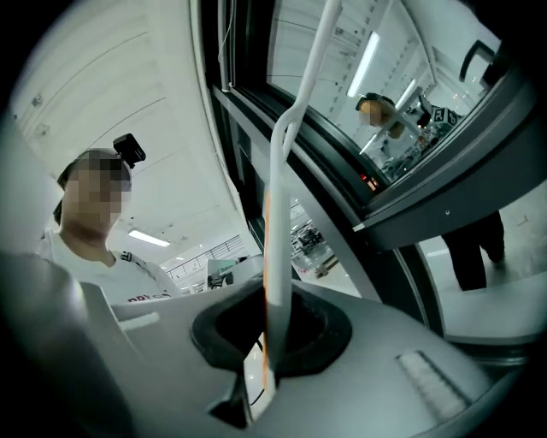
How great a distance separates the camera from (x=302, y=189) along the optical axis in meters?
0.32

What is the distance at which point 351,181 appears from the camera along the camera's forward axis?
0.27m

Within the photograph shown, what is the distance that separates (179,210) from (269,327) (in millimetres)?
3039

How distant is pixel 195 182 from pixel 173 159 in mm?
626

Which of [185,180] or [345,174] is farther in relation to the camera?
[185,180]

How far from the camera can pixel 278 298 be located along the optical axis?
0.07m

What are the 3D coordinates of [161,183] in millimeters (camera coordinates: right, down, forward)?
(-1768, -506, 1602)

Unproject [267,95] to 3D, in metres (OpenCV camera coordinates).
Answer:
(-0.029, -0.466, 0.391)

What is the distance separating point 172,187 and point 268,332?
2.50 meters

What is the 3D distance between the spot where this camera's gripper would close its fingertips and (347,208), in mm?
235

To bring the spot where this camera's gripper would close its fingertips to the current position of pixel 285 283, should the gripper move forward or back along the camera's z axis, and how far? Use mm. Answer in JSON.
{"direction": "back", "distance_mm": 29}

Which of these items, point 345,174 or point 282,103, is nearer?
point 345,174

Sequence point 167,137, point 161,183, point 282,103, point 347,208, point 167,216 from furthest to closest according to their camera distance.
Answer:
point 167,216 > point 161,183 > point 167,137 > point 282,103 > point 347,208

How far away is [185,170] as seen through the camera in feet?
5.60

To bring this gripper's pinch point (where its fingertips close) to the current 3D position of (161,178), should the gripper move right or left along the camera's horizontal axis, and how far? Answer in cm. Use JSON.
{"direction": "left", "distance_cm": 171.1}

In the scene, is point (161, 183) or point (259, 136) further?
point (161, 183)

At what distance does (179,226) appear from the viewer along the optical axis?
2.73m

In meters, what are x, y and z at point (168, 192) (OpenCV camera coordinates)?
(-1.818, -0.408, 1.819)

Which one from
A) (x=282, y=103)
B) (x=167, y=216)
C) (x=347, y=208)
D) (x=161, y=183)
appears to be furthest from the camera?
(x=167, y=216)

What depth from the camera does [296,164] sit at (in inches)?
12.50

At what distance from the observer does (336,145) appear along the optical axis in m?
0.30

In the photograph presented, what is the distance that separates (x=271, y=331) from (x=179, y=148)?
6.727ft

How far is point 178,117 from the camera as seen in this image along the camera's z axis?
1.03 m

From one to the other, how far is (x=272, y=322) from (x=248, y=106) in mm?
587

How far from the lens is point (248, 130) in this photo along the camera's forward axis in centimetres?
42.3

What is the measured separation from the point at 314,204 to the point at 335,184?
0.218 ft

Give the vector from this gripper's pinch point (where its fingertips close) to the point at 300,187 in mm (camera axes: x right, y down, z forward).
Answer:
(70, -124, 212)
